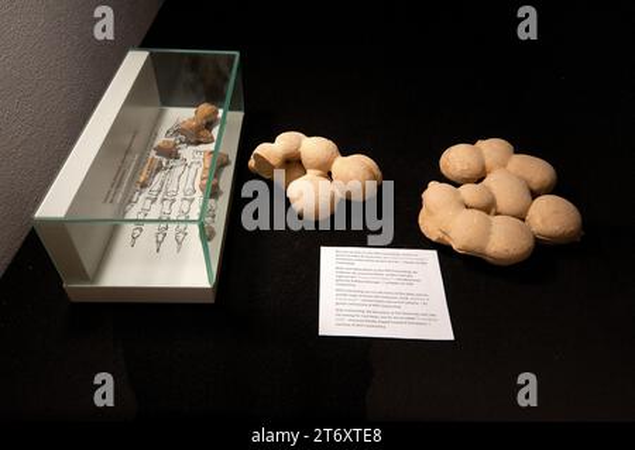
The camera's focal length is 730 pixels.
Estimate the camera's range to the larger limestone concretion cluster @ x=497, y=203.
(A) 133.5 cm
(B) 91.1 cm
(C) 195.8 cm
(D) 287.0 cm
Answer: (B) 91.1 cm
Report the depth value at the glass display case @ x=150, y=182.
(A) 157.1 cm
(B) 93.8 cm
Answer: (B) 93.8 cm
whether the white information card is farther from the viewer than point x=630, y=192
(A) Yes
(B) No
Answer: (B) No
